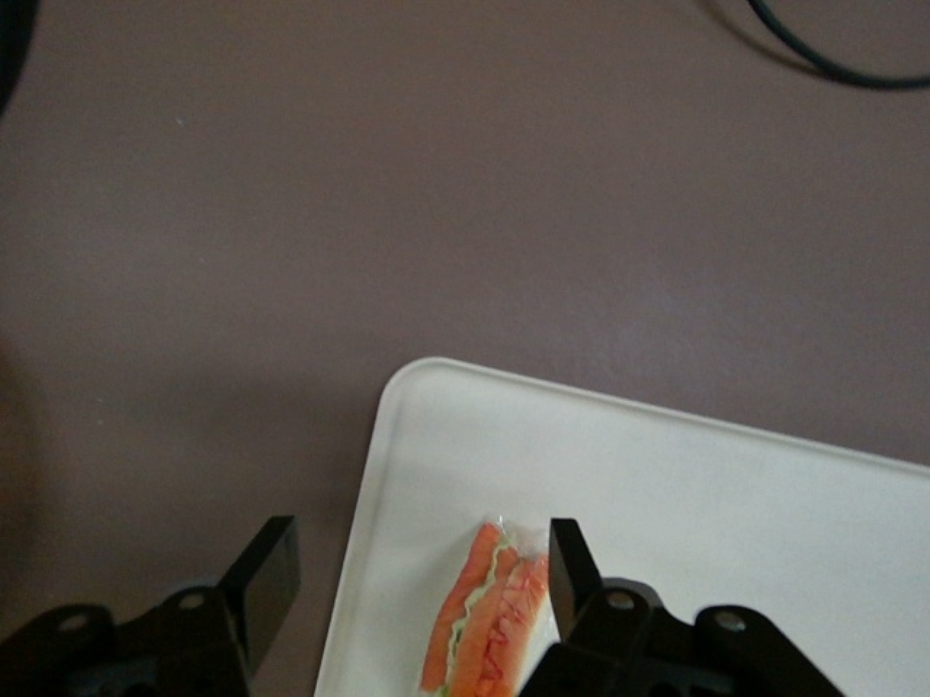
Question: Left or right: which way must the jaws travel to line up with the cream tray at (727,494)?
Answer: It's right for the cream tray at (727,494).

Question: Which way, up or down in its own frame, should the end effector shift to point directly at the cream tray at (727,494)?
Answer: The gripper should go down.

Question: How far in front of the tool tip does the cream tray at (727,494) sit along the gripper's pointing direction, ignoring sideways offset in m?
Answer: 0.163 m.

